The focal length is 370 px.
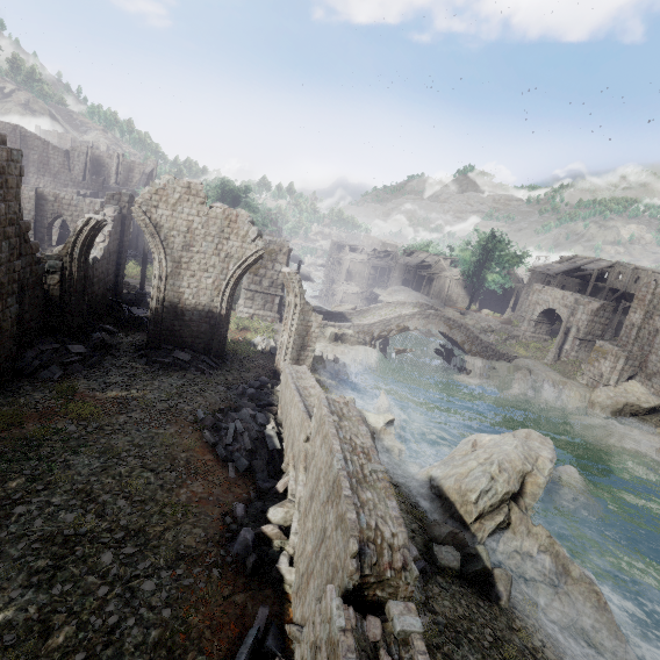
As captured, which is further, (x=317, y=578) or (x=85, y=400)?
(x=85, y=400)

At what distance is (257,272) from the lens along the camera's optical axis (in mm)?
26828

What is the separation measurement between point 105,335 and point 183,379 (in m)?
4.99

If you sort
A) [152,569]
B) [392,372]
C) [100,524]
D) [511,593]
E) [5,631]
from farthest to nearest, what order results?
1. [392,372]
2. [511,593]
3. [100,524]
4. [152,569]
5. [5,631]

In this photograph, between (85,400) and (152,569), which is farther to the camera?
(85,400)

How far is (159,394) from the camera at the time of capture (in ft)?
42.8

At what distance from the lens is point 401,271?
79419mm

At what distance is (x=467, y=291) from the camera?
217ft

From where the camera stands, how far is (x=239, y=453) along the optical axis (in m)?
10.7

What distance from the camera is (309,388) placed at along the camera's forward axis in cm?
1177

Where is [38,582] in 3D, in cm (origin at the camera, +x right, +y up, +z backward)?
(-462, -400, -600)

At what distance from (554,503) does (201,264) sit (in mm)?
18675

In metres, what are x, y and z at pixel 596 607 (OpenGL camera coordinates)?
(6.96, -7.22, -10.14)

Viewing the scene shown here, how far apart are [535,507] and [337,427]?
1444cm

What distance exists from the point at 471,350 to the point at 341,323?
13.0 metres

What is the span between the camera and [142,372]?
14.5 meters

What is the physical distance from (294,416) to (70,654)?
6.05 metres

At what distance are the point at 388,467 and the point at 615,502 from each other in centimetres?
1260

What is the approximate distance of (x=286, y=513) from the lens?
8062 millimetres

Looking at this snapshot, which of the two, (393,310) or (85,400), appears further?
(393,310)

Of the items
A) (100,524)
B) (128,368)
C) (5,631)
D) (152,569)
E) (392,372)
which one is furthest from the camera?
(392,372)

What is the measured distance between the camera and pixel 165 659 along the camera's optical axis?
5364 mm

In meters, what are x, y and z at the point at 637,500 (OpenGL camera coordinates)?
(15.19, -8.38, -19.00)
